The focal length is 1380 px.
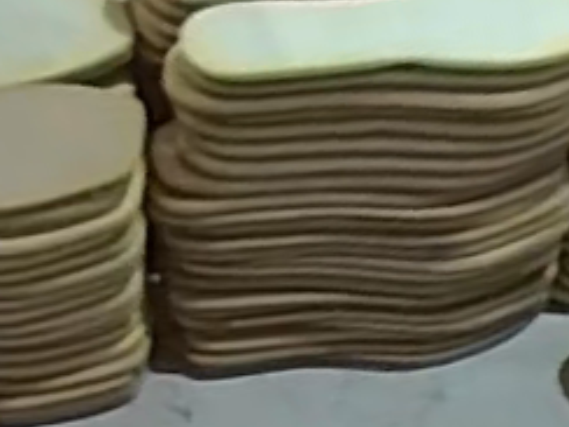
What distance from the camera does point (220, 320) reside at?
808mm

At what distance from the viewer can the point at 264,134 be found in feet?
2.327

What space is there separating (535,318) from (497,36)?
0.251 metres

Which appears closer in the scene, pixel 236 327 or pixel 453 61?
pixel 453 61

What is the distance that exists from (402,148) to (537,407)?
21.8 cm

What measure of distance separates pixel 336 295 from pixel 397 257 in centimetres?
4.4

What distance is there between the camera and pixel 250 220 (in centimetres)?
75.2

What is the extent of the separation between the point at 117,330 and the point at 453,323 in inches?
8.23

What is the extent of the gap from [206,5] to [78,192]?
0.121 m

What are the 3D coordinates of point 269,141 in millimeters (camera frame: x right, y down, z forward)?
(-8, -37, 714)

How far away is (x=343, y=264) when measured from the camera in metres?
0.791

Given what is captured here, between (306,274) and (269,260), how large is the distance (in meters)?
0.026

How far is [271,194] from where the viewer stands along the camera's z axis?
74.2 centimetres

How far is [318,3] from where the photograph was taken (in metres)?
0.714

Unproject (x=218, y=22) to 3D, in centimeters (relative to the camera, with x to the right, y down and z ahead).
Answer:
(-3.3, -9.5, 69.6)

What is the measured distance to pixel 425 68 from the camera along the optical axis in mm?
696

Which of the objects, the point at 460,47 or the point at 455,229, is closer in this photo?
the point at 460,47

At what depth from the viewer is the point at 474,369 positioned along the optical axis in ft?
2.852

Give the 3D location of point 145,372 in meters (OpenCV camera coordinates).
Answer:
(-0.082, 0.094, 0.812)

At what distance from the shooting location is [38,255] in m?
0.687

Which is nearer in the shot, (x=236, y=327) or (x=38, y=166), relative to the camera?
(x=38, y=166)
